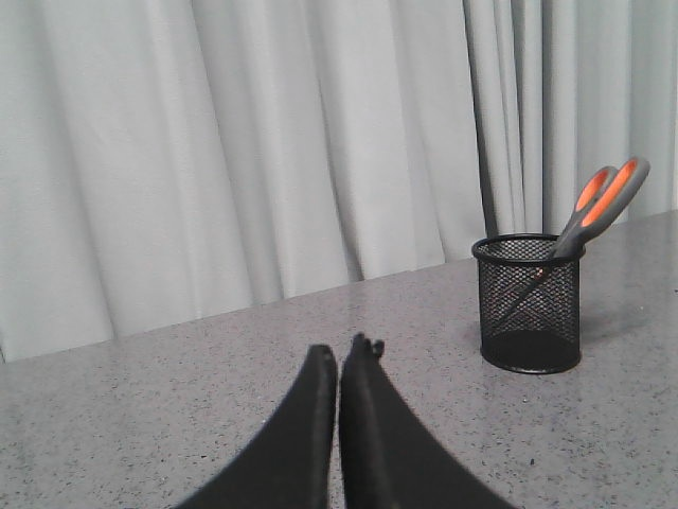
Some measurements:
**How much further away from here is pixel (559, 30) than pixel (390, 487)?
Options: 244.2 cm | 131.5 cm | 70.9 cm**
70.9 cm

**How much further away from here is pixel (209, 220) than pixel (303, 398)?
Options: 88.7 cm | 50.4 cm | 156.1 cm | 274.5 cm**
50.4 cm

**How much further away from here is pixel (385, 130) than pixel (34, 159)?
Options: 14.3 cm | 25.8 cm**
14.3 cm

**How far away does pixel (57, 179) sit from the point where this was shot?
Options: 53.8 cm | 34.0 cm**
53.8 cm

